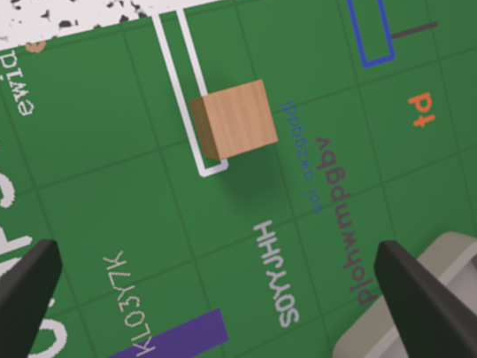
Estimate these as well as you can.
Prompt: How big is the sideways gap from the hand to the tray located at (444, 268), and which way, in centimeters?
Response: 12.4 right

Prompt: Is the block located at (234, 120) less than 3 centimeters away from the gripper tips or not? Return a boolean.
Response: false

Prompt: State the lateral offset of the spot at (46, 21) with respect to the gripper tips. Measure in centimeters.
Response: 7.4 left

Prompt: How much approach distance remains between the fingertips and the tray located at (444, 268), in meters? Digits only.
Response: 0.081

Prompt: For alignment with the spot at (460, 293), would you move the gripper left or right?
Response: right

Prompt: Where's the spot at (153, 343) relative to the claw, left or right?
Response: left

